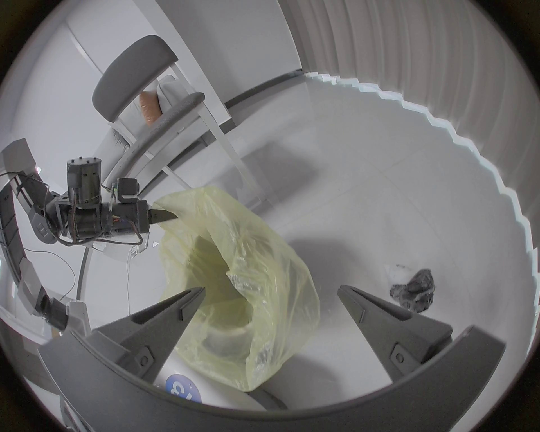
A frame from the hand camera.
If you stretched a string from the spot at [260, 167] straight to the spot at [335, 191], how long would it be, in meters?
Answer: 0.396 m.
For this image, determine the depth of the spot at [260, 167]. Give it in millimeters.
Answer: 725 mm.
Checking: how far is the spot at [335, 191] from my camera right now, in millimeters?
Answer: 511 mm.
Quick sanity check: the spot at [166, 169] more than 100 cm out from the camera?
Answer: No.
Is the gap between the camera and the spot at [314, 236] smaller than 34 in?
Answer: Yes.
